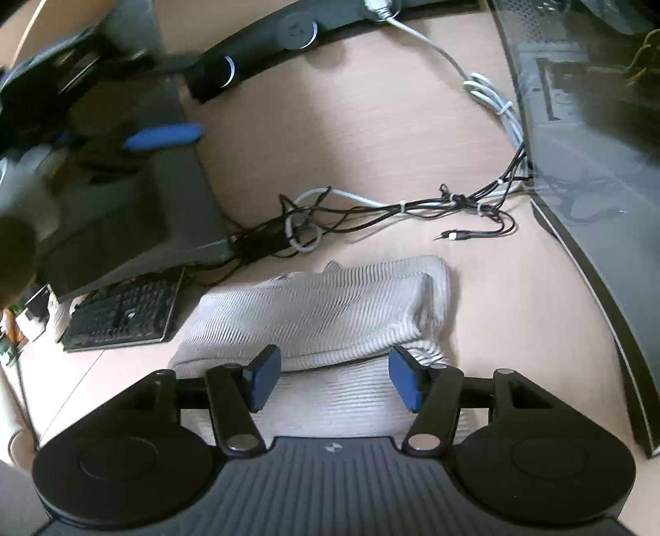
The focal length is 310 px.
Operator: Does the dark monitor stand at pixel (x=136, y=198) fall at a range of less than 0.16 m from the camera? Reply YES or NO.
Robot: NO.
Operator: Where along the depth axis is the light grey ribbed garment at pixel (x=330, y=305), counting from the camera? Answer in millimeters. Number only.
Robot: 283
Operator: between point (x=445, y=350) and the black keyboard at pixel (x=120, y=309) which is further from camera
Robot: black keyboard at pixel (x=120, y=309)
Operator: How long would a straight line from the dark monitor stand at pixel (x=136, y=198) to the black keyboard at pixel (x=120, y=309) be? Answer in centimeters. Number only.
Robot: 22.9
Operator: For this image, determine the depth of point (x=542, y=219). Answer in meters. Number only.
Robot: 0.309
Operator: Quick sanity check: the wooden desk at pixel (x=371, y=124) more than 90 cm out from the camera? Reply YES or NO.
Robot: NO.
